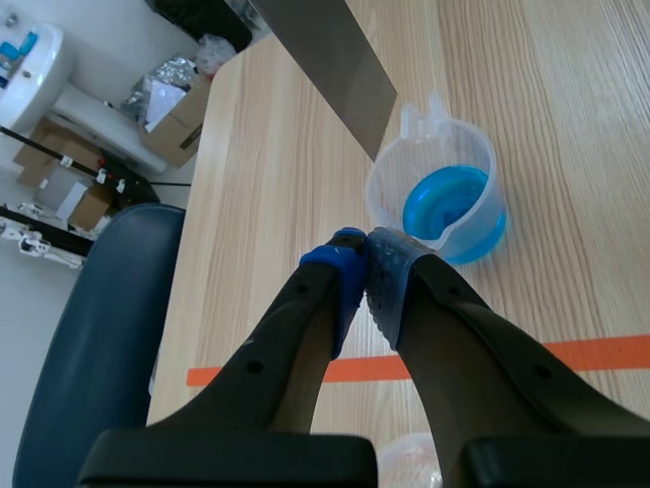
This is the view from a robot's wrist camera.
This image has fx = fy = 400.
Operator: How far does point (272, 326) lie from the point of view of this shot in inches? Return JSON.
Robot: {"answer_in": 3.1}
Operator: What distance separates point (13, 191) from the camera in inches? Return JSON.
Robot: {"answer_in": 78.0}
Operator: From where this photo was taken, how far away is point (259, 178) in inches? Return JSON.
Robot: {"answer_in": 20.7}
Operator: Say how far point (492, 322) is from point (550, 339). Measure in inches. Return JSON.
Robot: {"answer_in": 9.3}
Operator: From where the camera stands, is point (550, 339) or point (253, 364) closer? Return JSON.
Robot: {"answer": "point (253, 364)"}
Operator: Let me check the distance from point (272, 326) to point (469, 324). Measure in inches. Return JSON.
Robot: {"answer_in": 1.5}
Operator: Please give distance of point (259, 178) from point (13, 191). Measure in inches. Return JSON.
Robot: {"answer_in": 82.3}
